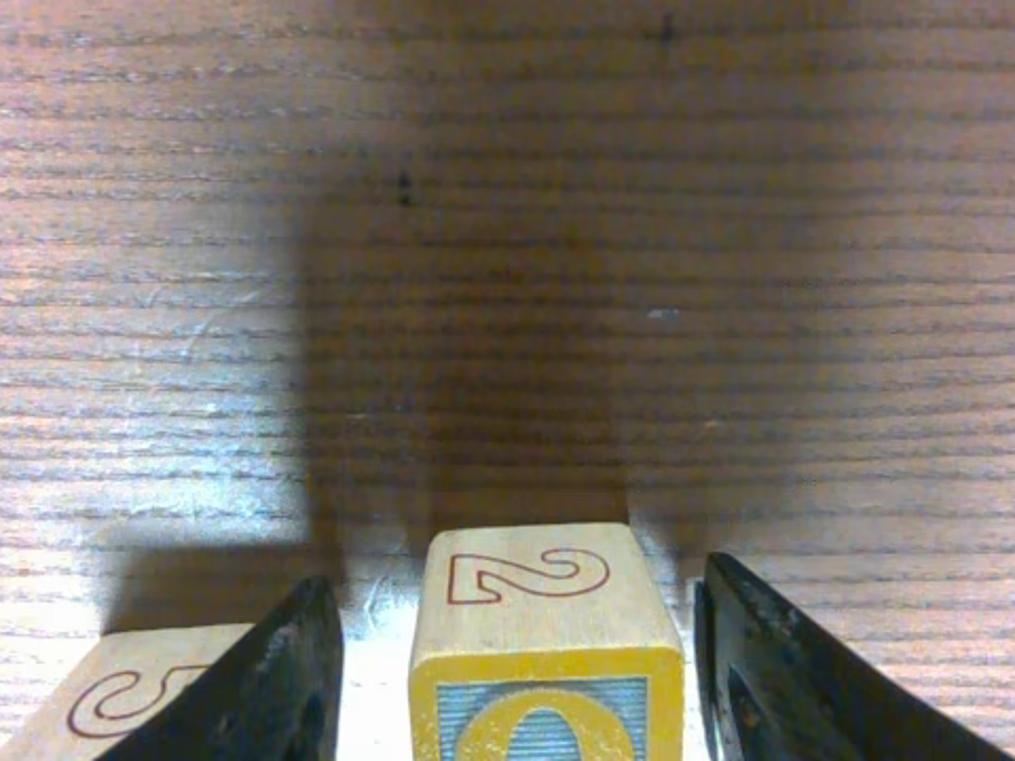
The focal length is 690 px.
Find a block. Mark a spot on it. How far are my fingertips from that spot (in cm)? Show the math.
Where the fingertips would meet: at (501, 629), depth ≈ 9.5 cm
Block: at (548, 645), depth ≈ 7.4 cm
Forward = object depth − fingertip depth = 7.4 − 9.5 = -2.1 cm
Right of the fingertips ≈ 0.5 cm
Down from the fingertips ≈ -0.6 cm
Distance = √(forward² + right² + down²) = √((-2.1)² + 0.5² + (-0.6)²) = 2.2 cm
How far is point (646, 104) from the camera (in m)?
0.089
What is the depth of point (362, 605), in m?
0.104
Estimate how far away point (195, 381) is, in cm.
9.6
